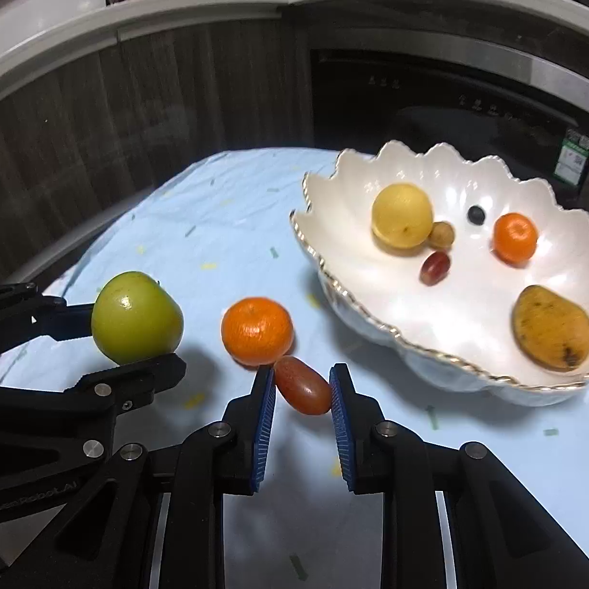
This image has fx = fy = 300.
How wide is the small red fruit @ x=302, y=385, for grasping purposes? 1.7cm
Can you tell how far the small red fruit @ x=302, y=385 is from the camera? 11.5cm
